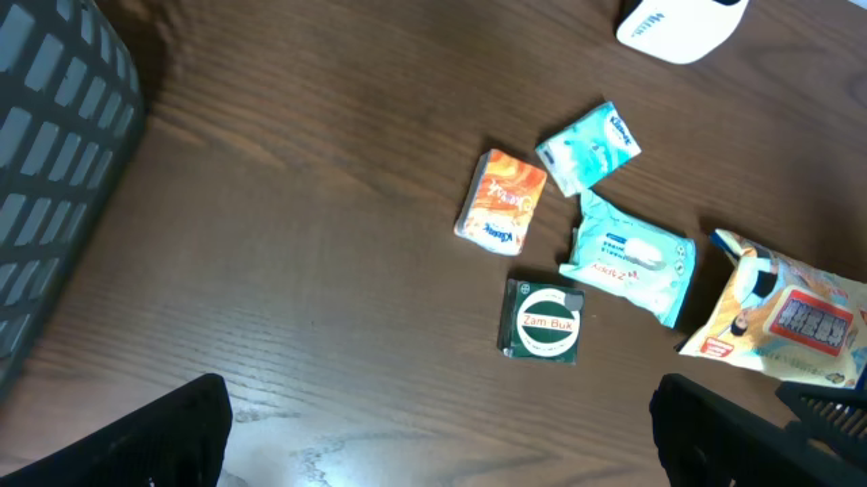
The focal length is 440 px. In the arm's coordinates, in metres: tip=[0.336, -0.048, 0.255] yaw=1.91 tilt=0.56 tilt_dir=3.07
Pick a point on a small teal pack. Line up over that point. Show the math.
Small teal pack: at (583, 154)
Where the gripper would land: (354, 303)
Error right in the image ≈ 0.184 m
Error up in the image ≈ 0.124 m
Image right, in the arm's axes = (cos(yaw), sin(yaw)) = (cos(1.91), sin(1.91)) = (-0.333, 0.943)
Image up, in the arm's axes = (-sin(yaw), cos(yaw)) = (-0.943, -0.333)
Move = error right · image right + error up · image up = 0.184 · (-0.333, 0.943) + 0.124 · (-0.943, -0.333) = (-0.178, 0.132) m
Target = tip + move = (0.336, -0.048) + (-0.178, 0.132) = (0.158, 0.084) m
Distance to move = √((-0.178)² + 0.132²) = 0.222 m
Lined up before moving (within 0.02 m)? 0.222 ≥ 0.02, so no
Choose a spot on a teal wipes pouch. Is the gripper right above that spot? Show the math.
Teal wipes pouch: at (633, 259)
Where the gripper would land: (354, 303)
Error right in the image ≈ 0.228 m
Error up in the image ≈ 0.037 m
Image right, in the arm's axes = (cos(yaw), sin(yaw)) = (cos(1.91), sin(1.91)) = (-0.333, 0.943)
Image up, in the arm's axes = (-sin(yaw), cos(yaw)) = (-0.943, -0.333)
Move = error right · image right + error up · image up = 0.228 · (-0.333, 0.943) + 0.037 · (-0.943, -0.333) = (-0.111, 0.203) m
Target = tip + move = (0.336, -0.048) + (-0.111, 0.203) = (0.225, 0.155) m
Distance to move = √((-0.111)² + 0.203²) = 0.231 m
Lined up (within 0.02 m)? 0.231 ≥ 0.02, so no
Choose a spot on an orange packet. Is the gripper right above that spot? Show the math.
Orange packet: at (507, 187)
Where the gripper would land: (354, 303)
Error right in the image ≈ 0.116 m
Error up in the image ≈ 0.094 m
Image right, in the arm's axes = (cos(yaw), sin(yaw)) = (cos(1.91), sin(1.91)) = (-0.333, 0.943)
Image up, in the arm's axes = (-sin(yaw), cos(yaw)) = (-0.943, -0.333)
Move = error right · image right + error up · image up = 0.116 · (-0.333, 0.943) + 0.094 · (-0.943, -0.333) = (-0.127, 0.078) m
Target = tip + move = (0.336, -0.048) + (-0.127, 0.078) = (0.209, 0.030) m
Distance to move = √((-0.127)² + 0.078²) = 0.149 m
Lined up (within 0.02 m)? 0.149 ≥ 0.02, so no
